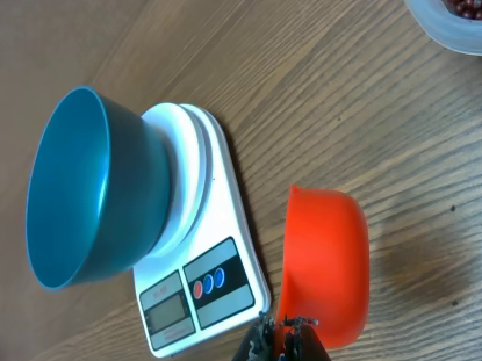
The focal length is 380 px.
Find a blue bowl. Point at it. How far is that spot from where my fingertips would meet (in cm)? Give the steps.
Where the fingertips would meet: pixel (291, 343), depth ≈ 9.5 cm
Blue bowl: pixel (110, 204), depth ≈ 25.9 cm
Forward = object depth - fingertip depth = 25.9 - 9.5 = 16.4 cm
Right of the fingertips ≈ -12.4 cm
Down from the fingertips ≈ -3.5 cm
Total distance = √(forward² + right² + down²) = √(16.4² + (-12.4)² + (-3.5)²) = 20.9 cm
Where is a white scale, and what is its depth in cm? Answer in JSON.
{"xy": [200, 283], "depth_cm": 30.8}
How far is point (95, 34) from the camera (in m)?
0.518
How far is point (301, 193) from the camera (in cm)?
14.3
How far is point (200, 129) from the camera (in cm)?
31.9
